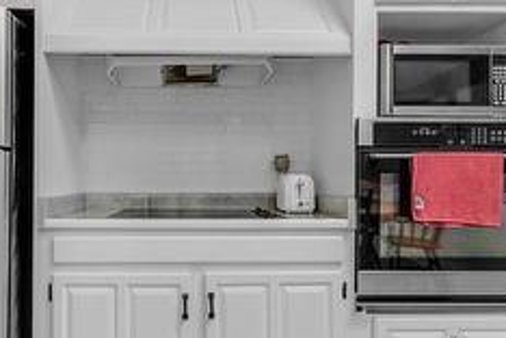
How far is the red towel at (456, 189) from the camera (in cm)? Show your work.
Edge pixels: (410, 189), (504, 189)
Real span ≈ 35.2 cm
Apparent span = 504 − 410 = 94 px
Focal length ≈ 640 px
Distance from the camera = focal length × real span ÷ apparent span = 640 × 35.2 ÷ 94 = 239.7 cm
